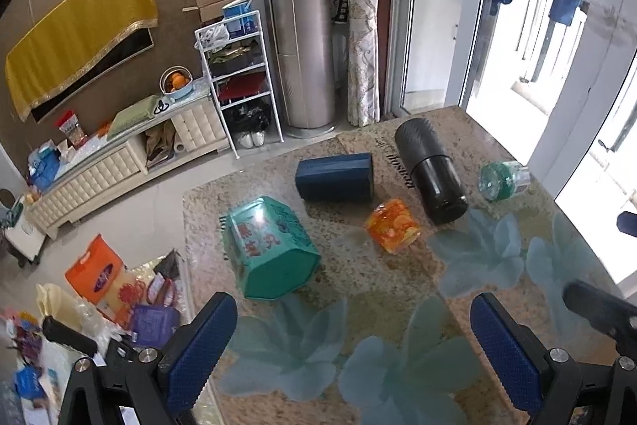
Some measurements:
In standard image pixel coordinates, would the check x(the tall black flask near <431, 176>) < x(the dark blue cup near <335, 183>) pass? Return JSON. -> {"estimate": "no"}
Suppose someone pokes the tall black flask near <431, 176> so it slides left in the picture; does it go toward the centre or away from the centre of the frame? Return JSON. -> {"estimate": "toward the centre"}
